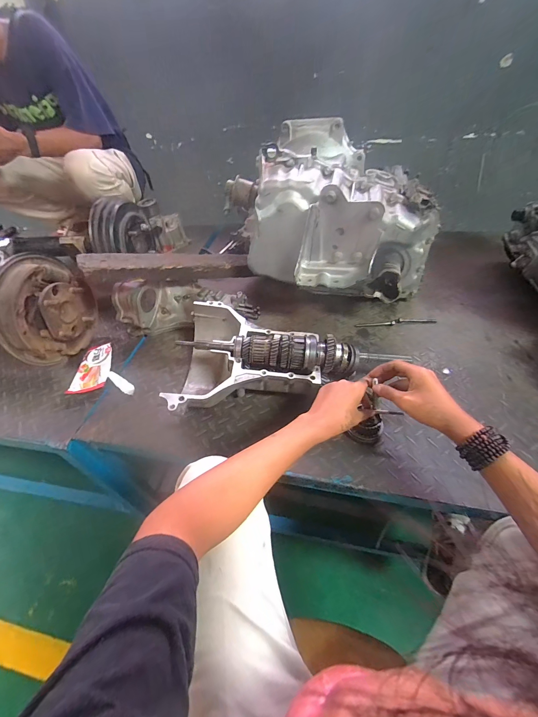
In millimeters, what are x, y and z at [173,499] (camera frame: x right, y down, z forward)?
(-121, 180, 380)

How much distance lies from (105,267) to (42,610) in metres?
1.14

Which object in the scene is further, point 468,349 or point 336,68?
point 336,68

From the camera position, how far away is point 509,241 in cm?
87.8

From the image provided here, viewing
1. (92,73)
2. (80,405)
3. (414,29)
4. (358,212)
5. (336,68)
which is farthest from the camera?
(92,73)

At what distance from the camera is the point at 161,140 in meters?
2.12

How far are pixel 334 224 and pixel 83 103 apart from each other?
92.1 centimetres

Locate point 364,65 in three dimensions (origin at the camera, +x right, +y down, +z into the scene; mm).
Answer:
(496, -1520, 1547)

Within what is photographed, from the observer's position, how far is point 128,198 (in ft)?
3.66

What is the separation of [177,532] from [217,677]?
0.20 metres

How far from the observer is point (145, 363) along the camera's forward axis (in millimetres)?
776

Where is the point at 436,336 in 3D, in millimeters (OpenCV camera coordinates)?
(429, -57, 763)

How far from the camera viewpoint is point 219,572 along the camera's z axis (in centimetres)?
40.1

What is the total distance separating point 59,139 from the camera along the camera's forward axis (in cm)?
91.2

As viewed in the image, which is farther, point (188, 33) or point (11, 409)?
point (188, 33)

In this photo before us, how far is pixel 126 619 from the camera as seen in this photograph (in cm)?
24.7

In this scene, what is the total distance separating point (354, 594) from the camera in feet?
3.07

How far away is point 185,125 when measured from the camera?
2044mm

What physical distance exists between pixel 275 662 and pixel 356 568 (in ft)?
2.20

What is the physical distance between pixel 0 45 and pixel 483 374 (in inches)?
59.93

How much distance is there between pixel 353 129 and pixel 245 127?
69.3 centimetres

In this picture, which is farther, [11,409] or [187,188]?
[187,188]

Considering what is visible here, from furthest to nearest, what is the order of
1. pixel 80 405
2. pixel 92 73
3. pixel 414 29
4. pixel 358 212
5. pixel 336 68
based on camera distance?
pixel 92 73 → pixel 336 68 → pixel 414 29 → pixel 80 405 → pixel 358 212
